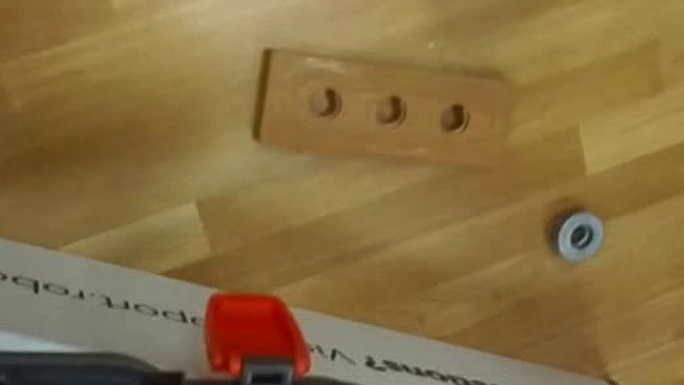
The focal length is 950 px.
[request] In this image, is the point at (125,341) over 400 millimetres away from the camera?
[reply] No
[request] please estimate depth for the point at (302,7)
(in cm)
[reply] 42 centimetres
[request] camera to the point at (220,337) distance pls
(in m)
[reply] 0.31 metres
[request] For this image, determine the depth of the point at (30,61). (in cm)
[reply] 39 centimetres
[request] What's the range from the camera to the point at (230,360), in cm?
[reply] 31 centimetres
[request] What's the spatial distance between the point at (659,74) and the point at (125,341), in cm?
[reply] 28 centimetres
